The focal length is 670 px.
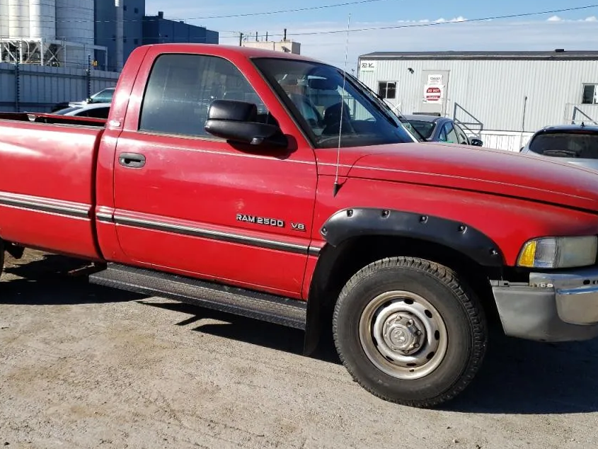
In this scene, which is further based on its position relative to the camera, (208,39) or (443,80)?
(208,39)

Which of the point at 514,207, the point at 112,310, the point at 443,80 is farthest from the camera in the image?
the point at 443,80

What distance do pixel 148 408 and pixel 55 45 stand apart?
127 ft

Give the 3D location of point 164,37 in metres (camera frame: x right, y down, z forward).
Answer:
(-11.05, -15.36, 54.95)

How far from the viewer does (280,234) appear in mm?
4078

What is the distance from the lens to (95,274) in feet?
15.6

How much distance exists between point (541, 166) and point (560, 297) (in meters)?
0.91

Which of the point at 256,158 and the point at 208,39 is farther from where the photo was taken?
the point at 208,39

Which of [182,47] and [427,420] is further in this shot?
[182,47]

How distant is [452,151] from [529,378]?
1544 millimetres

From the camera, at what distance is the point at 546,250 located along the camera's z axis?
3553 mm

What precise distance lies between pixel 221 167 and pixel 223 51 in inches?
34.1

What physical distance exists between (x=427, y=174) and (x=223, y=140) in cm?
132

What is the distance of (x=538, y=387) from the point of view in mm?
4305

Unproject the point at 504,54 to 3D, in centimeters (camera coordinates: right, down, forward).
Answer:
(852, -706, 2862)

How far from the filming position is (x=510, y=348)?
16.4 feet

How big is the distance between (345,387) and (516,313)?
1131 mm

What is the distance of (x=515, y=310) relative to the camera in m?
3.62

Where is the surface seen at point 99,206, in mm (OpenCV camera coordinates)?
(-1396, -126, 4653)

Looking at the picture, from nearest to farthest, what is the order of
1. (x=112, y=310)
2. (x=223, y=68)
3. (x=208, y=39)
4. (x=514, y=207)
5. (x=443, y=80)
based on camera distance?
(x=514, y=207)
(x=223, y=68)
(x=112, y=310)
(x=443, y=80)
(x=208, y=39)

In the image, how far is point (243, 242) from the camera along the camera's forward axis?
4.19 meters

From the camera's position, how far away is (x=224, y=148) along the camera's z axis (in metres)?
4.25

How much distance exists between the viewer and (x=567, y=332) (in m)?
3.63
